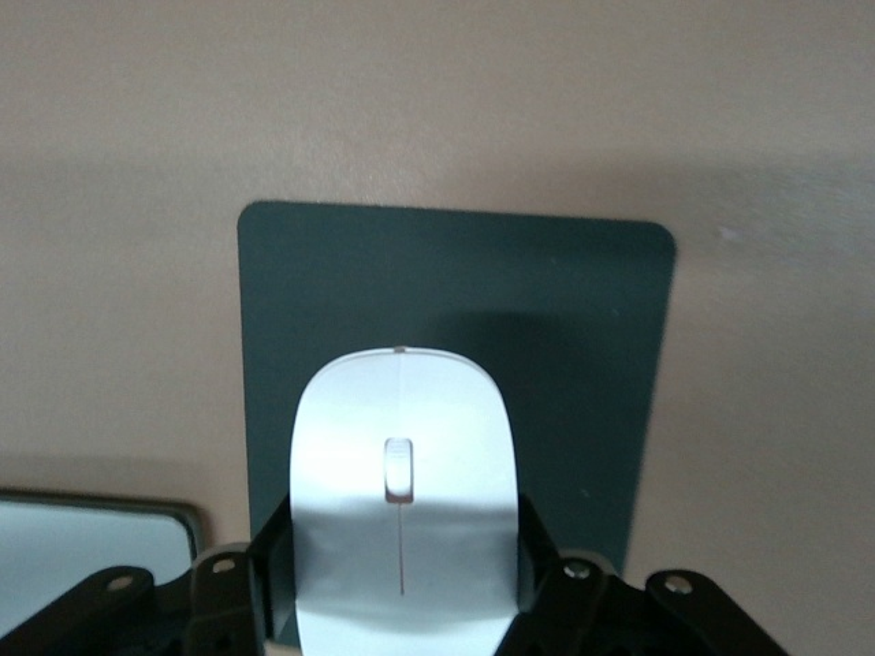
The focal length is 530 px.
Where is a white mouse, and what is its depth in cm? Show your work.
Location: (402, 474)
Edges: (291, 501), (516, 501)
Size in the image = 516 − 291 = 225 px
Real size ≈ 5.8 cm
Depth = focal length × real size ÷ size in the image = 530 × 5.8 ÷ 225 = 13.7 cm
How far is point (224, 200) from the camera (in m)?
0.205
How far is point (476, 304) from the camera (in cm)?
20.1
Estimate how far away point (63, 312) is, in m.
0.226
